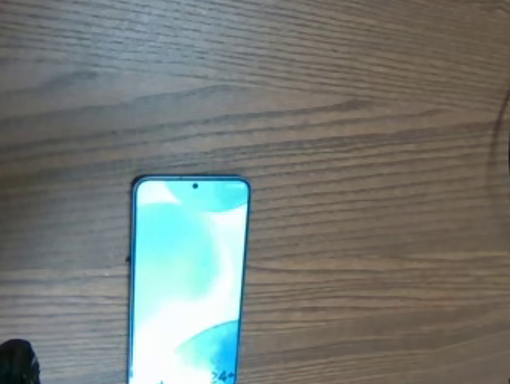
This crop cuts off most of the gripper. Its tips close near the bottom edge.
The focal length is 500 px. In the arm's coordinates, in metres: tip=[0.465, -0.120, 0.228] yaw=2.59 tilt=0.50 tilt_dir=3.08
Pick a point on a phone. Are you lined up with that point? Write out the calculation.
Phone: pixel (189, 216)
Spot straight below the gripper: (115, 165)
Offset right in the picture ≈ 0.041 m
Offset up in the picture ≈ -0.035 m
Picture right, in the arm's axes = (cos(yaw), sin(yaw)) = (cos(2.59), sin(2.59)) = (-0.852, 0.524)
Picture up, in the arm's axes = (-sin(yaw), cos(yaw)) = (-0.524, -0.852)
Move = offset right × picture right + offset up × picture up = 0.041 × (-0.852, 0.524) + (-0.035) × (-0.524, -0.852) = (-0.017, 0.051) m
Goal = tip + move = (0.465, -0.120) + (-0.017, 0.051) = (0.448, -0.069) m
Length of the move = √((-0.017)² + 0.051²) = 0.054 m
Lined up (within 0.02 m)? 0.054 ≥ 0.02, so no
